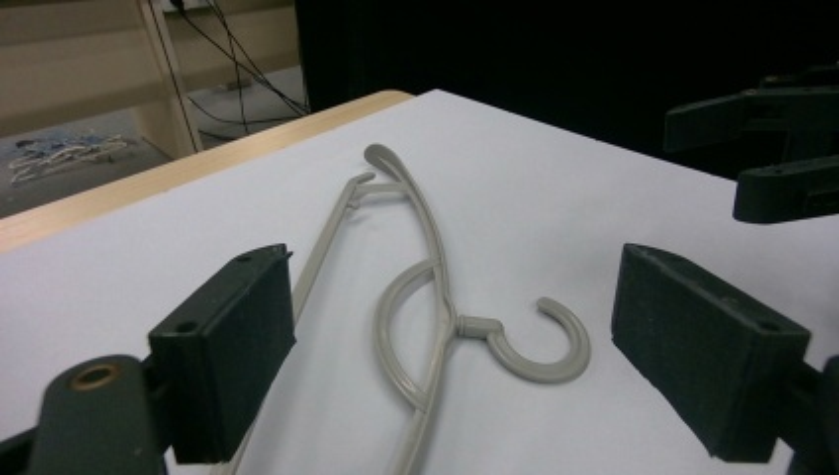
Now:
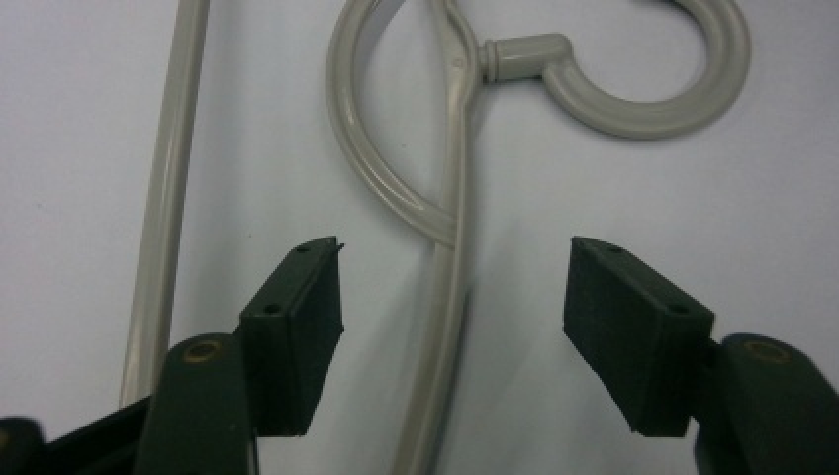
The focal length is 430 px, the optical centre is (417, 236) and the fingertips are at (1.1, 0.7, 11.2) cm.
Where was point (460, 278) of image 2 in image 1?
[426, 432]
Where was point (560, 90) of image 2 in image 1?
[496, 348]
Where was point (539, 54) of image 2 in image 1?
[486, 327]
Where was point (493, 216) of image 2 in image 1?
[449, 406]
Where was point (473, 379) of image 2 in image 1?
out of view
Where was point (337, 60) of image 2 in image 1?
[384, 302]
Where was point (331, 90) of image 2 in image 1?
[376, 316]
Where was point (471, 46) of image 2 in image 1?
[453, 315]
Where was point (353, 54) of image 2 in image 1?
[392, 302]
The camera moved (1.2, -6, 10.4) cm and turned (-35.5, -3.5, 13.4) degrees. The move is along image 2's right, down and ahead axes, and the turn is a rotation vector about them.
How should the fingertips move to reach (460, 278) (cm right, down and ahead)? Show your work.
Match in image 1: (426, 432)
Lens distortion: small
Corrected for the turn = (426, 432) rotated by (35.5, 3.5, -13.4) degrees = (463, 145)
Shift in y = 145 − 278 = -133 px
Pixels from centre = 145 − 236 = -91 px
Depth = (focal length × move down − pixels from centre × move ahead) ÷ shift = (430 × (-6) − (-91) × 10.4) ÷ (-133) = (-2580 − (-946.4)) ÷ (-133) = -1633.6 ÷ (-133) = 12.3 cm
Right of the camera = (x − centre x) × depth ÷ focal length = (460 − 417) × 12.3 ÷ 430 = 1.2 cm
Down from the camera = (y − centre y) × depth ÷ focal length = (278 − 236) × 12.3 ÷ 430 = 1.2 cm
Offset = (right, down, depth) − fingertips = (1.2, 1.2, 12.3) − (1.1, 0.7, 11.2) = (0.1, 0.5, 1.1) cm
Between the fingers? maybe
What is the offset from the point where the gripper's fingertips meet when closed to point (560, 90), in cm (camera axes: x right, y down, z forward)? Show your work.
Match in image 1: (496, 348)
Lens distortion: small
Corrected for the turn = (496, 348) rotated by (35.5, 3.5, -13.4) degrees = (521, 47)
Shift in y = 47 − 90 = -43 px
Pixels from centre = 47 − 236 = -189 px
Depth = (focal length × move down − pixels from centre × move ahead) ÷ shift = (430 × (-6) − (-189) × 10.4) ÷ (-43) = (-2580 − (-1965.6)) ÷ (-43) = -614.4 ÷ (-43) = 14.3 cm
Right of the camera = (x − centre x) × depth ÷ focal length = (560 − 417) × 14.3 ÷ 430 = 4.8 cm
Down from the camera = (y − centre y) × depth ÷ focal length = (90 − 236) × 14.3 ÷ 430 = -4.9 cm
Offset = (right, down, depth) − fingertips = (4.8, -4.9, 14.3) − (1.1, 0.7, 11.2) = (3.7, -5.6, 3.1) cm
Between the fingers? no
